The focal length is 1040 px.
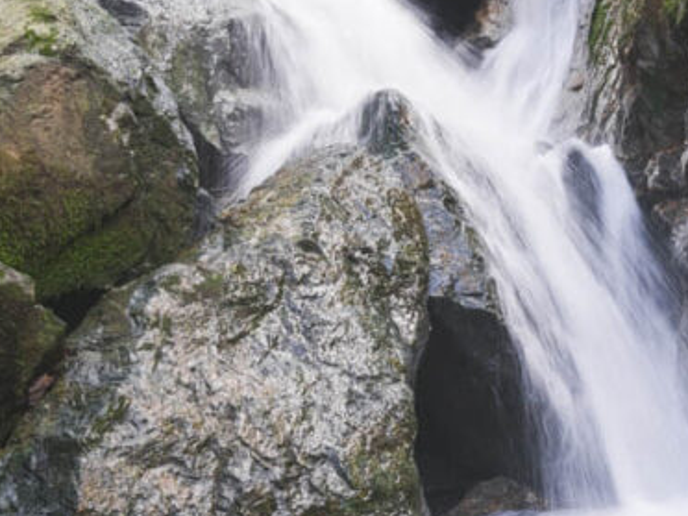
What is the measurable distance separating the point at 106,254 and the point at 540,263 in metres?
3.10

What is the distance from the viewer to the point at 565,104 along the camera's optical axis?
9.40 m

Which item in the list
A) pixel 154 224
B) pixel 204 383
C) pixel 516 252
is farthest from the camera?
pixel 516 252

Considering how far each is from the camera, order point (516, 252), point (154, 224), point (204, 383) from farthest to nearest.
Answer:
point (516, 252) > point (154, 224) > point (204, 383)

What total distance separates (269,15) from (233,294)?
4.57m

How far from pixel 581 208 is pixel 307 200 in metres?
2.92

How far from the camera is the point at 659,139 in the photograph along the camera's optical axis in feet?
25.2

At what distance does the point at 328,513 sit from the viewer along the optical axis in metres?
4.84

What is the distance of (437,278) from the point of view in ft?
20.9

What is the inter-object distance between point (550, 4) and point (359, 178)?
5216 millimetres

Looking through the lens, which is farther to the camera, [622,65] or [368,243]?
[622,65]

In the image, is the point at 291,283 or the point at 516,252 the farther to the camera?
the point at 516,252

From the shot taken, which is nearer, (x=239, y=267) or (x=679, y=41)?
(x=239, y=267)

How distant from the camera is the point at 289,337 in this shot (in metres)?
5.40

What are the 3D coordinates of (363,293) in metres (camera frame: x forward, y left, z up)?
(5.72, -0.12, -0.18)

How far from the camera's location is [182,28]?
8.65 metres

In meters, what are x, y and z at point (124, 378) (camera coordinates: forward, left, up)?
(5.07, 0.97, -0.54)

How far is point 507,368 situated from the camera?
6.48 meters

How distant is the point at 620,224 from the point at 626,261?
1.10 feet

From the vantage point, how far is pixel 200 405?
16.6 ft

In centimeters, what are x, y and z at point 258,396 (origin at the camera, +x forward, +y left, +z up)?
(515, 38, -65)

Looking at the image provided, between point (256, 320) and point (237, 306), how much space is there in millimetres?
128

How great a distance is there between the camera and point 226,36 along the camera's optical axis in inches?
347
